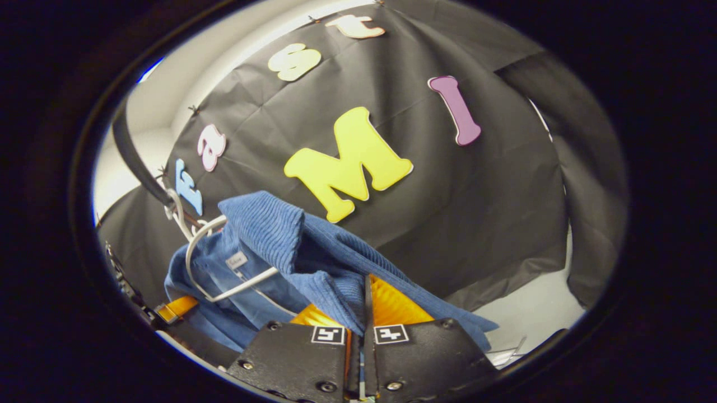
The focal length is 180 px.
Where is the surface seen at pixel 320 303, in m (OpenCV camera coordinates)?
(-0.022, 0.063, 0.087)

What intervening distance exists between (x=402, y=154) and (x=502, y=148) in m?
0.422

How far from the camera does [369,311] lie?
0.287ft

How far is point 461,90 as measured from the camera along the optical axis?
44.2 cm

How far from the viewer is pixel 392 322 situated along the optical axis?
76mm

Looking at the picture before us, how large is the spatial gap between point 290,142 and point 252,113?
24.1 cm

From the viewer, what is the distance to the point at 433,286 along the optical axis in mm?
752

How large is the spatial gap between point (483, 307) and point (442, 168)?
102.4cm

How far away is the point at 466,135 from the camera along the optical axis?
498mm

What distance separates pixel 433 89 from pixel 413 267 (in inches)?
30.87

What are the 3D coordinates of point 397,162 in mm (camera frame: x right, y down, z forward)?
(117, -153, 538)

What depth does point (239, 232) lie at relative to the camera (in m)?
0.111

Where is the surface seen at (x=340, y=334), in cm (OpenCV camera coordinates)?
(-0.8, 6.5, 6.0)

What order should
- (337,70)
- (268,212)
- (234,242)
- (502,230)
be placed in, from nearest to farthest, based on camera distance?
1. (268,212)
2. (234,242)
3. (337,70)
4. (502,230)

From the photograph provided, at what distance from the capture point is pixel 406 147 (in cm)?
52.6

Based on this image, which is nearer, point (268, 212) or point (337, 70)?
point (268, 212)

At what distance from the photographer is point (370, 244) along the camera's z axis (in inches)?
25.24

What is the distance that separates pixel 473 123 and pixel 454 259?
2.101 feet

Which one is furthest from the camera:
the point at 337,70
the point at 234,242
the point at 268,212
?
the point at 337,70

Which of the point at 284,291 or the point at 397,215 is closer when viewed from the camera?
the point at 284,291

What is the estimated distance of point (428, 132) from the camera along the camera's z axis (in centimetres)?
50.5

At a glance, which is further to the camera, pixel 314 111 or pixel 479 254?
pixel 479 254

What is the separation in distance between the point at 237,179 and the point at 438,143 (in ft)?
2.439
